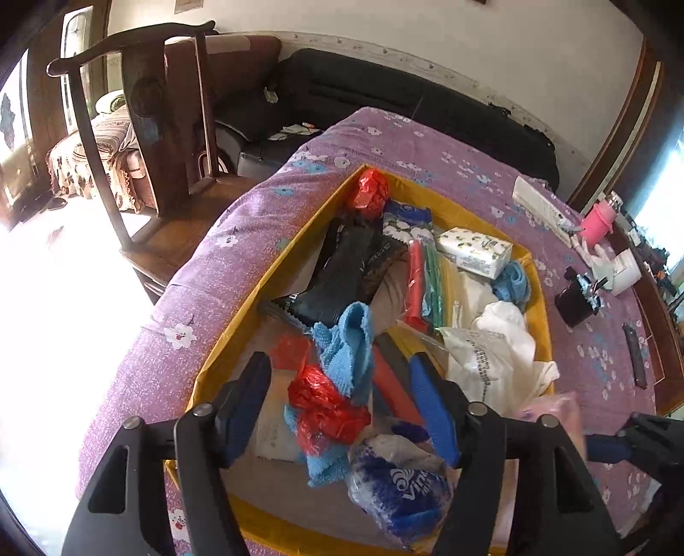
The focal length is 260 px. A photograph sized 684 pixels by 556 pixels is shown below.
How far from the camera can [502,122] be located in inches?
43.51

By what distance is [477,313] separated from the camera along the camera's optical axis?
196 mm

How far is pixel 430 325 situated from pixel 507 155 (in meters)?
1.609

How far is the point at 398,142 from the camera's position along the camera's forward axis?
45.5 cm

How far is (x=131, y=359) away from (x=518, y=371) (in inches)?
11.09

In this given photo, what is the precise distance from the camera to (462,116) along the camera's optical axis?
45.07 inches

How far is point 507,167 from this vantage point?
598 millimetres

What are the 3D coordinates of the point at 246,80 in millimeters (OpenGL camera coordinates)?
(-519, 1136, -1037)

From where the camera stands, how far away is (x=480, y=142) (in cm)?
119.5

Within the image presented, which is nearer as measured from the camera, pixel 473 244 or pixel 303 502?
pixel 303 502

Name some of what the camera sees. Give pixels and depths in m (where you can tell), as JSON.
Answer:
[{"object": "bench", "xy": [240, 252], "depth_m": 0.202}, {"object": "dark wooden chair", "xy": [141, 107]}, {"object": "black sofa", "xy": [385, 99], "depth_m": 1.182}, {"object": "floor", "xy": [56, 278]}, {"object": "white wall", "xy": [492, 47]}]

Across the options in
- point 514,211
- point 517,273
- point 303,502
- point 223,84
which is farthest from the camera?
point 223,84

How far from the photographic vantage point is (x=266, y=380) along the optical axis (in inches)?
4.08

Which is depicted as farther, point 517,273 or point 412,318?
point 517,273

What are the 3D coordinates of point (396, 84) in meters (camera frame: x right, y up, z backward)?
(0.309, 1.135, -1.124)

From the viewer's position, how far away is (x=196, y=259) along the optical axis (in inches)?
7.73

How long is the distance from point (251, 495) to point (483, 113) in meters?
1.740

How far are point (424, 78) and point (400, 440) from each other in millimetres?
1730
